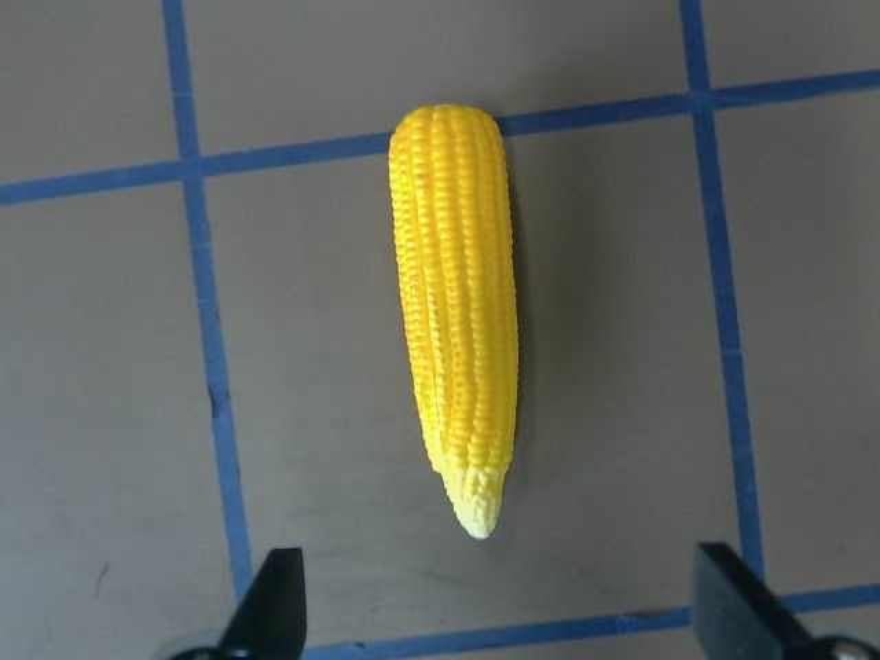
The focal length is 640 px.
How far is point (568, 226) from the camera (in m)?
0.296
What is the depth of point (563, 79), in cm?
29.3
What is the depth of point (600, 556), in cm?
30.0
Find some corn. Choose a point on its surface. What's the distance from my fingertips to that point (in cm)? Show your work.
Where the fingertips would meet: pixel (492, 560), depth ≈ 16.0 cm
Corn: pixel (447, 171), depth ≈ 25.4 cm
Forward = object depth − fingertip depth = 25.4 − 16.0 = 9.4 cm
Right of the fingertips ≈ -1.1 cm
Down from the fingertips ≈ -12.1 cm
Straight-line distance = √(forward² + right² + down²) = √(9.4² + (-1.1)² + (-12.1)²) = 15.4 cm
